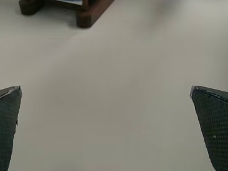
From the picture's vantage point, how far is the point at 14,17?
340 mm

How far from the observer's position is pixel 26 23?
328mm

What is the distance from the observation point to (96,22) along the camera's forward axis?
33.5 cm

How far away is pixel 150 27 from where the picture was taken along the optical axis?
0.33 metres

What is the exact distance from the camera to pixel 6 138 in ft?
0.26

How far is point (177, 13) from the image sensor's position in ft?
1.17

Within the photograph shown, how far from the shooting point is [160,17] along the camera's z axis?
1.137 ft
